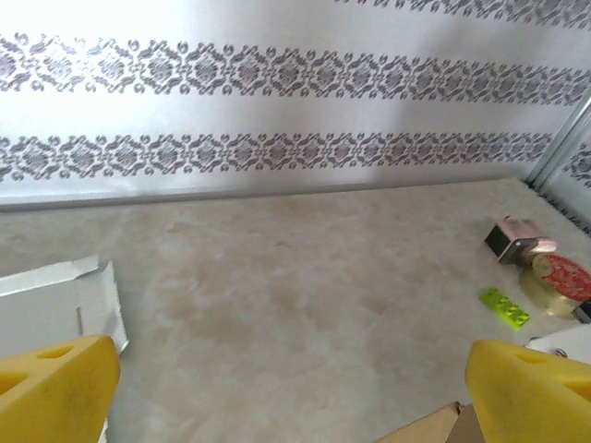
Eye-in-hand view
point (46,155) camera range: 51.1 cm
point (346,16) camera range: 50.1 cm
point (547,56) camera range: 63.6 cm
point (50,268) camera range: 45.1 cm
